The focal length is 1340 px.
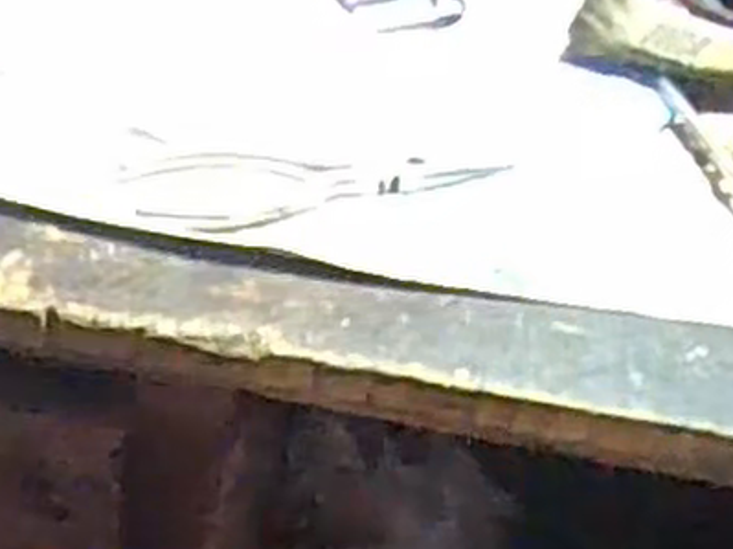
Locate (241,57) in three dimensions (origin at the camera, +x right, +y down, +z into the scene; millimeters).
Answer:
(-54, -94, 579)

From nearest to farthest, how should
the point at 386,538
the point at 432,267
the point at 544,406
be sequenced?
1. the point at 544,406
2. the point at 432,267
3. the point at 386,538

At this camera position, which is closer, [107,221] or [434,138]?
[107,221]

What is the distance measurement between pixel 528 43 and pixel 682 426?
0.804ft

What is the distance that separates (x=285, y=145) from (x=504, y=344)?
132 millimetres

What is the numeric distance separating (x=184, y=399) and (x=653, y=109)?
0.24 m

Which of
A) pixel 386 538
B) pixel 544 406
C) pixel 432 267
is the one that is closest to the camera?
pixel 544 406

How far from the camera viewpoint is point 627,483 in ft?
1.80

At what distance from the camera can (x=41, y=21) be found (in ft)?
1.94

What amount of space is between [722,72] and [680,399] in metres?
0.21

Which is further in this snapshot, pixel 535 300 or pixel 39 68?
pixel 39 68

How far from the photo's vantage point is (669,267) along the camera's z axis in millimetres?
499

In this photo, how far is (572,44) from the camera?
0.61 metres

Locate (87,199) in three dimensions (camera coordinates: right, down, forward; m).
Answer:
(-0.102, -0.028, 0.484)

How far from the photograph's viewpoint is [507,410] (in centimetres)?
43.4

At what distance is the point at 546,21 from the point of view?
2.075 ft

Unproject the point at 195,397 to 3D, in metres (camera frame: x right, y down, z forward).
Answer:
(-0.066, 0.048, 0.518)

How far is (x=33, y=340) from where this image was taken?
444 mm

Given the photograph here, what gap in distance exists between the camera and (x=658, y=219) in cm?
52.3

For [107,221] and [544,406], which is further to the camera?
[107,221]

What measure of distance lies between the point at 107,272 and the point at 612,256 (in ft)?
0.60

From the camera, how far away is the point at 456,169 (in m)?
0.53

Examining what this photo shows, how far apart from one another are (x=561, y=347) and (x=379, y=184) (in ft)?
0.35
